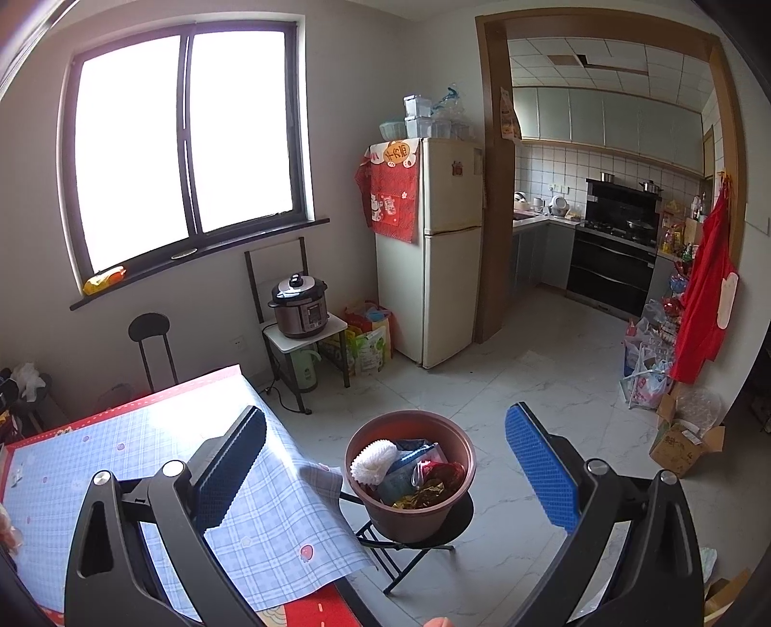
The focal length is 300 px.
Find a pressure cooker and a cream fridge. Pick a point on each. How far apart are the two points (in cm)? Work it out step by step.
Pressure cooker: at (298, 303), depth ≈ 135.5 cm
Cream fridge: at (429, 277), depth ≈ 155.8 cm
Difference in the image plane ≈ 66.1 cm
Depth difference = 155.8 − 135.5 = 20.3 cm
Straight-line distance = √(difference in the image plane² + depth difference²) = √(66.1² + 20.3²) = 69.1 cm
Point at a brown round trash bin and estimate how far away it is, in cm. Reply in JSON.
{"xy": [400, 525], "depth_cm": 47.9}
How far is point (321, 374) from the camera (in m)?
1.874
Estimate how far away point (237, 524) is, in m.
0.369
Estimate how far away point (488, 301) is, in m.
1.981
